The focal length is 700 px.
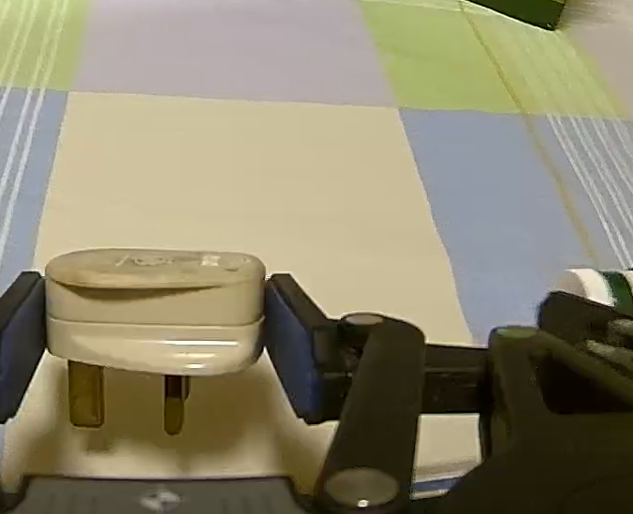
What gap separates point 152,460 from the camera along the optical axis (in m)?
0.185

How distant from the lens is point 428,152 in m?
0.301

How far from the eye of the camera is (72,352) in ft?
0.436

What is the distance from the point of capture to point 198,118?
28.1cm

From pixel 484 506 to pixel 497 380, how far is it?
32 millimetres

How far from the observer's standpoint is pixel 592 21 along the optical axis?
436mm

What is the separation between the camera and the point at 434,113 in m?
0.320

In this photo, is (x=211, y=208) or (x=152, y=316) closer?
(x=152, y=316)

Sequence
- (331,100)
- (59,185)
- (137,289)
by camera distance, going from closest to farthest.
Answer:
(137,289)
(59,185)
(331,100)

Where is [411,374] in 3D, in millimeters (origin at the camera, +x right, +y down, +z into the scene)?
(13, 16, 95)

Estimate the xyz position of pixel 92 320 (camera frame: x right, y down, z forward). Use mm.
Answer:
(-44, 14, 135)

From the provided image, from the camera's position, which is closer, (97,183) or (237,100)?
(97,183)

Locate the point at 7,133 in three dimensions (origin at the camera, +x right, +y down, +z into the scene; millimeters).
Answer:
(-119, -46, 247)

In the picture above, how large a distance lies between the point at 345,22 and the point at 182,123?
0.421ft

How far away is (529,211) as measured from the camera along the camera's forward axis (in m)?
0.291

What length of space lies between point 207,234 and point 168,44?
0.116 meters

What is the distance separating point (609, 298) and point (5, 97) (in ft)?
0.796

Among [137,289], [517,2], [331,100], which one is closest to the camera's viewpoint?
[137,289]

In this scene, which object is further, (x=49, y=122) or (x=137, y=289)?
(x=49, y=122)

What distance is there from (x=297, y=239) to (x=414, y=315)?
5.0 centimetres

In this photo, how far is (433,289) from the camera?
25.0 cm

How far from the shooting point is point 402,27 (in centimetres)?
36.8

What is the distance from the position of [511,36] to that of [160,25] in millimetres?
208
